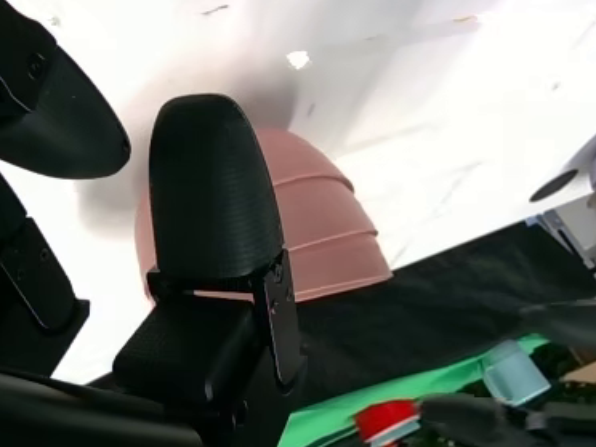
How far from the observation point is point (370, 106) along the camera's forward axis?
1.320 feet

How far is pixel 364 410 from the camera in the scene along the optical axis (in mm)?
960

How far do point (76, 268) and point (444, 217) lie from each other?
418 millimetres

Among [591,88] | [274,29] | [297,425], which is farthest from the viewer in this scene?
[297,425]

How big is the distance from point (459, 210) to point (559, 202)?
24.4 centimetres

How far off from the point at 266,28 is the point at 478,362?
0.857m

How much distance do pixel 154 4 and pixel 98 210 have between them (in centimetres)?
13.8

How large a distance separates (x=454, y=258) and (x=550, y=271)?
0.583 ft

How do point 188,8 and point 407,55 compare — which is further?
point 407,55

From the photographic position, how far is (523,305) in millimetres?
1040

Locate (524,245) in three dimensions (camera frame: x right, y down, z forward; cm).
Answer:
(37.1, 3.9, 109.0)

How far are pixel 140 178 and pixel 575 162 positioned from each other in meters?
0.565

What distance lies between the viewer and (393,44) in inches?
14.00

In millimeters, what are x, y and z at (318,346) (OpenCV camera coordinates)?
(28, 176, 899)

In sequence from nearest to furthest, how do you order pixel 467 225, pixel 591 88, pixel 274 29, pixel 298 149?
pixel 274 29, pixel 298 149, pixel 591 88, pixel 467 225

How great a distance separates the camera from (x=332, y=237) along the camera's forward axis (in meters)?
0.302

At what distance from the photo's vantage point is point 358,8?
315 millimetres

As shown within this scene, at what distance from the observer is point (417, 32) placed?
0.358m

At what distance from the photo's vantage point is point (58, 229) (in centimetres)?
34.3

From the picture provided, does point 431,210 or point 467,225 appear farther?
point 467,225

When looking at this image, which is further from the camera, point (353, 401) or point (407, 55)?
point (353, 401)

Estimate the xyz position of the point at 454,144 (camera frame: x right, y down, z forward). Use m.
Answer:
(0.122, -0.061, 0.525)

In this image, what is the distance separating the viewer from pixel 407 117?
441mm
